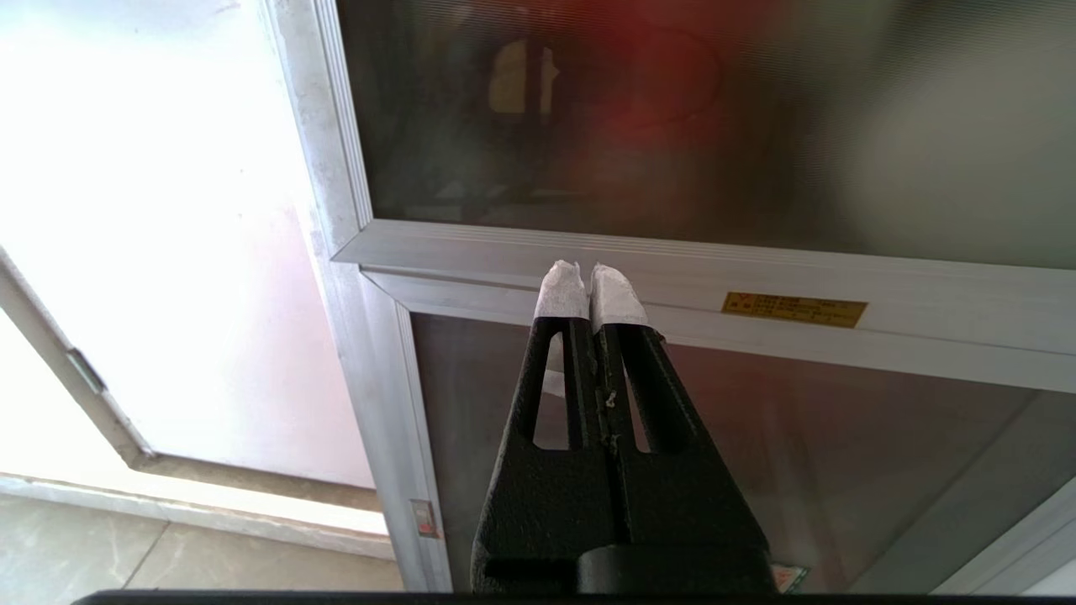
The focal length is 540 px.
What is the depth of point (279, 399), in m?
0.894
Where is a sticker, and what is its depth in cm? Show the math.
Location: (820, 312)
Edges: (724, 304), (861, 315)
Span in the image = √((861 - 724)² + (315 - 304)²) = 137 px
Real span ≈ 8.6 cm
Depth = focal length · real span / span in the image = 540 · 8.6 / 137 = 33.9 cm
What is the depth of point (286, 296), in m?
0.738
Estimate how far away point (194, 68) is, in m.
0.550
